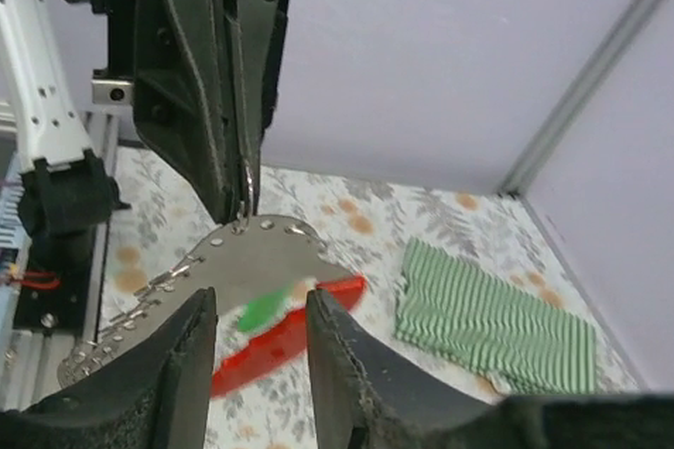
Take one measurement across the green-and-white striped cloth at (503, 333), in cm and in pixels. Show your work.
Physical size: about 26.6 cm
Edges: (400, 285), (593, 376)
Size in pixels = sqrt((593 - 400)^2 + (376 - 285)^2) = 213 px
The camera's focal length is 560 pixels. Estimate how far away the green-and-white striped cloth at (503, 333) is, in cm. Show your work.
Depth = focal length * physical size / size in pixels = 560 * 26.6 / 213 = 69.9 cm
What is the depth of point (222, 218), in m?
0.170
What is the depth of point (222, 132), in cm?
17.1
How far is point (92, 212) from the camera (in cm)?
53.9
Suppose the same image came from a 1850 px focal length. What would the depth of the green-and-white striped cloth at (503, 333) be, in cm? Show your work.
Depth = focal length * physical size / size in pixels = 1850 * 26.6 / 213 = 231.0 cm
